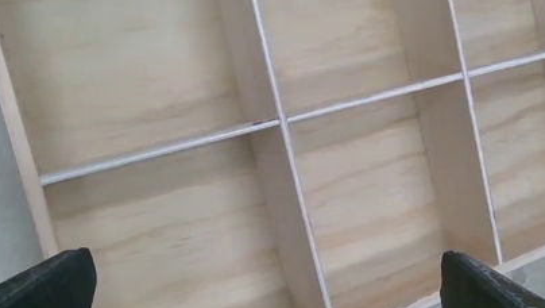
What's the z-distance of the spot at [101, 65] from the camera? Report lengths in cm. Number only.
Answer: 28.9
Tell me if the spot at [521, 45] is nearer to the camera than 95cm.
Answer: Yes.
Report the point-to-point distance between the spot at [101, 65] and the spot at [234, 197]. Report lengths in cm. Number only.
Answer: 9.5
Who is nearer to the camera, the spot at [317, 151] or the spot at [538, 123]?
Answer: spot at [317, 151]
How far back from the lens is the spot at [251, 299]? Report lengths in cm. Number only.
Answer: 31.9
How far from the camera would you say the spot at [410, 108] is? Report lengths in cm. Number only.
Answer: 35.7
